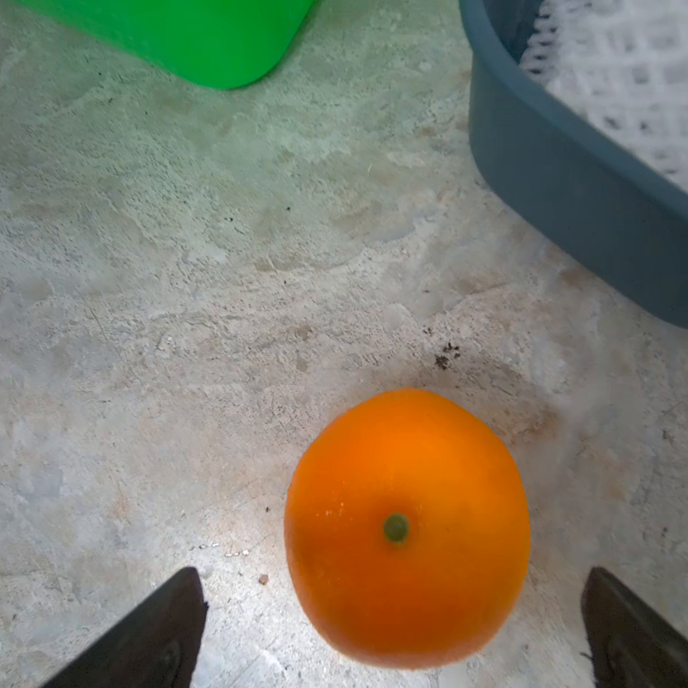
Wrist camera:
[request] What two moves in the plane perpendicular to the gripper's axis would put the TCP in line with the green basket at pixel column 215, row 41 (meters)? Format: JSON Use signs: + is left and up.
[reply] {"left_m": 0.074, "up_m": 0.128}
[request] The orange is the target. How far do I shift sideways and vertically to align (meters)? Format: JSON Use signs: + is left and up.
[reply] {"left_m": -0.004, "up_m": 0.014}
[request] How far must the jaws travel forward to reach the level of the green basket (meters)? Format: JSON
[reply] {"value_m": 0.138}
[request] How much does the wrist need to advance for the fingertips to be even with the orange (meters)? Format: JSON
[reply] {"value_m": 0.011}
